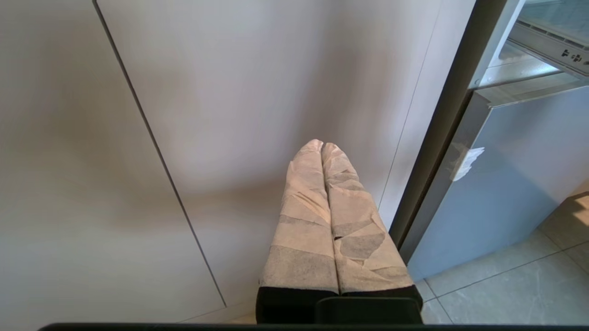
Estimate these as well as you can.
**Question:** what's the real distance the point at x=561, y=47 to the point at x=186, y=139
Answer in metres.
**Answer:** 0.605 m

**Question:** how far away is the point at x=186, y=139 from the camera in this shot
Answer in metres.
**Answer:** 0.458 m

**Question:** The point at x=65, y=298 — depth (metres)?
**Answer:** 0.621 m

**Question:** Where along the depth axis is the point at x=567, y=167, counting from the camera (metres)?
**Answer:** 0.815 m

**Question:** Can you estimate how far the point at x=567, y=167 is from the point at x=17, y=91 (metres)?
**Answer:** 1.163 m

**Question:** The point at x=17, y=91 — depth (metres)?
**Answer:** 0.342 m

